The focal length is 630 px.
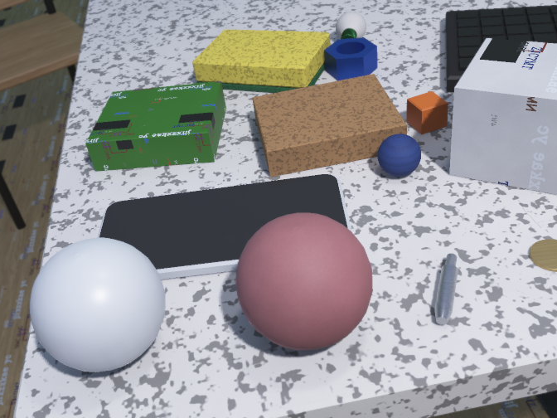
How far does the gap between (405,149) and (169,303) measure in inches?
6.92

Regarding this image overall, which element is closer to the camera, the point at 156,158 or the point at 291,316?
the point at 291,316

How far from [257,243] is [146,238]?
0.12 meters

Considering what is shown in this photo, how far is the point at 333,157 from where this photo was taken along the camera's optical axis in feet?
1.44

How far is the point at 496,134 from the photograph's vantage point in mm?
383

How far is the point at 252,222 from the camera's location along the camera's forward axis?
390mm

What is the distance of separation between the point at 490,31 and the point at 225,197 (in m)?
0.28

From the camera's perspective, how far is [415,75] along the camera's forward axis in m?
0.53

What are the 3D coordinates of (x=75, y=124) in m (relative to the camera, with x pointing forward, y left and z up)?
(0.537, 0.176, 0.073)

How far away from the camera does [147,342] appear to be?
11.99 inches

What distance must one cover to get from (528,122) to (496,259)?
0.08 metres

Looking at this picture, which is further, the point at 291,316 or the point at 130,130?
the point at 130,130

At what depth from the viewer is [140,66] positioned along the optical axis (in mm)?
614

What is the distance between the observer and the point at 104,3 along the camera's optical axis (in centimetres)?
77.6

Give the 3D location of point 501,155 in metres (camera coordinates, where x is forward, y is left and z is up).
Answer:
(0.391, -0.135, 0.032)

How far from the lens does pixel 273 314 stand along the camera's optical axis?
283 millimetres

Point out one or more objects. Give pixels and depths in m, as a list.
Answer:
- cube (427,112): 0.448 m
- box (158,127): 0.461 m
- ball (97,304): 0.282 m
- phone (215,221): 0.396 m
